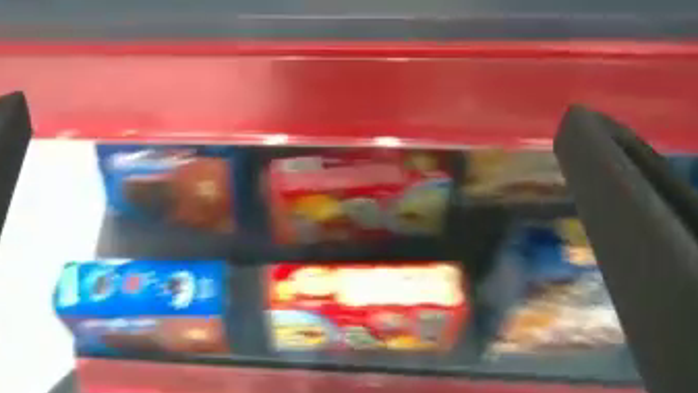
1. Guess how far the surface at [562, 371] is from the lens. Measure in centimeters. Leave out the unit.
55.2
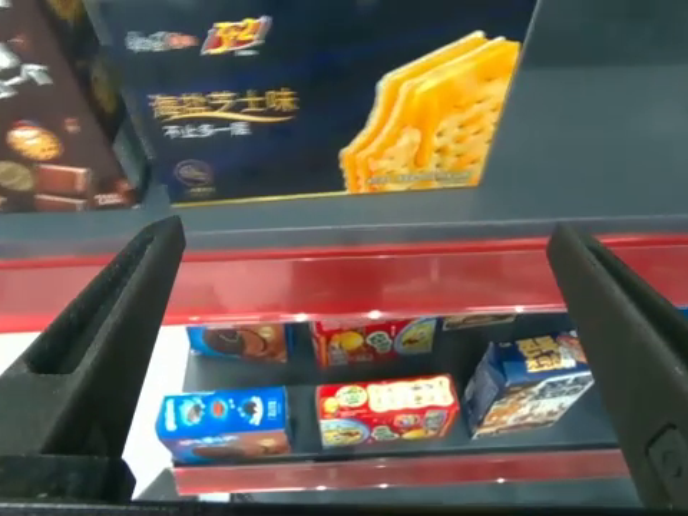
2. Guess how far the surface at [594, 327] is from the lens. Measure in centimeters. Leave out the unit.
10.4
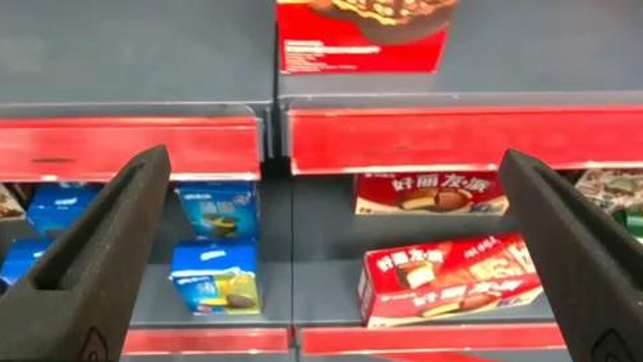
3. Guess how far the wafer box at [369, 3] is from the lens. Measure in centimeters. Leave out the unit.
21.4
